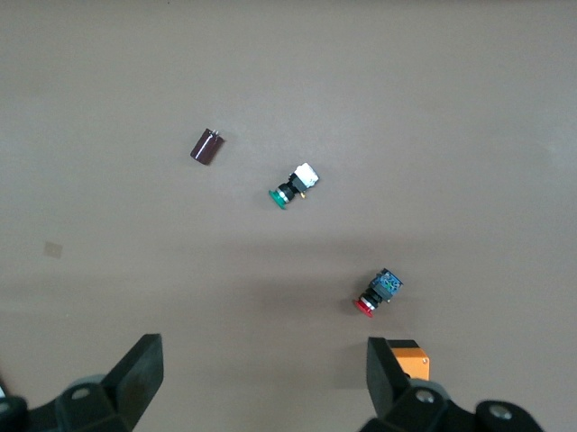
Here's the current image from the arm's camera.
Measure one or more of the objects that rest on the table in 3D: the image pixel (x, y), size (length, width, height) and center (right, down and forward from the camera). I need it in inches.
dark brown capacitor: [206, 147]; [2.1, 1.3, 1.0]; [-5.0, -4.3, 21.9] in

